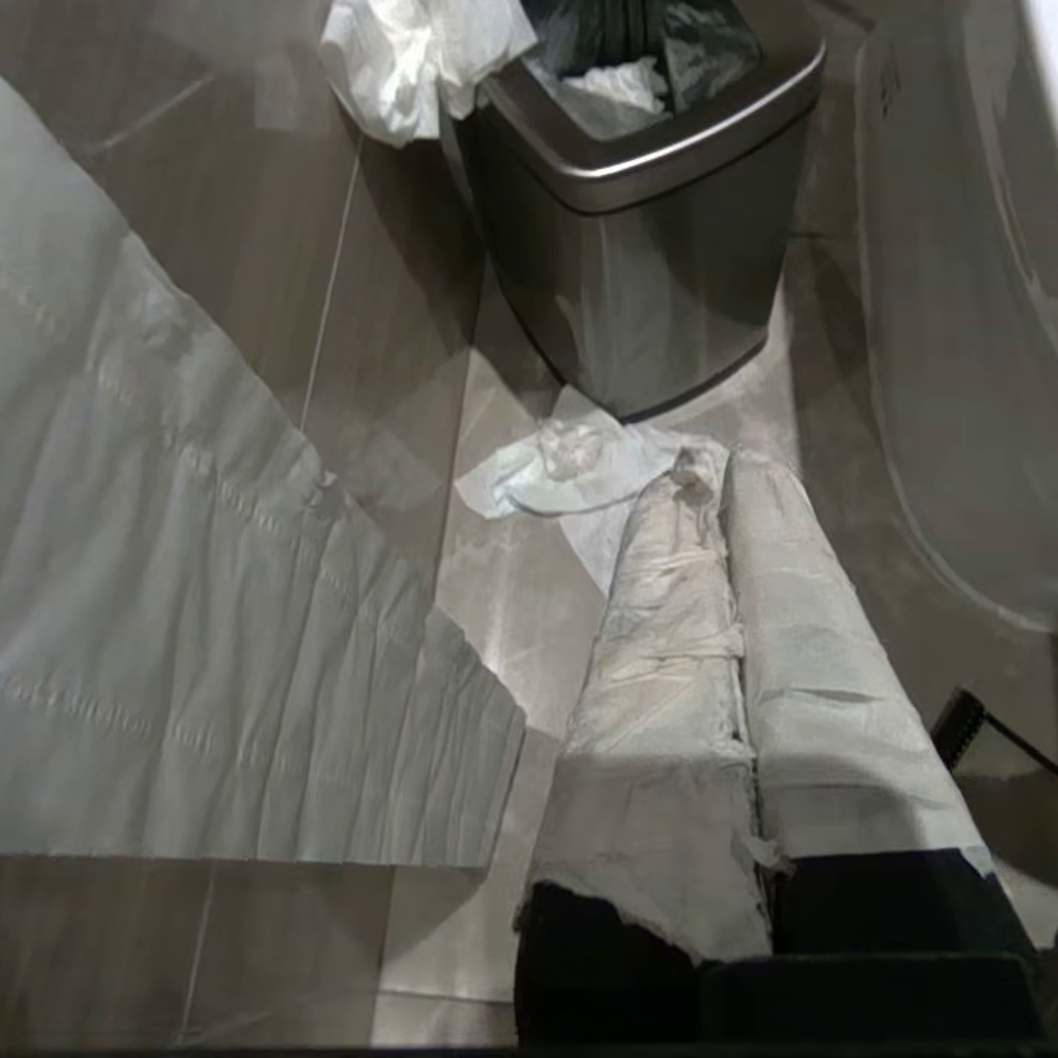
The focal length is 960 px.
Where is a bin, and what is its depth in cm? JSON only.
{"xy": [638, 219], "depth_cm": 53.6}
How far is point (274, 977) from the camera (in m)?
0.496
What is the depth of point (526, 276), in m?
0.660
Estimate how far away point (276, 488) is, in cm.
23.9
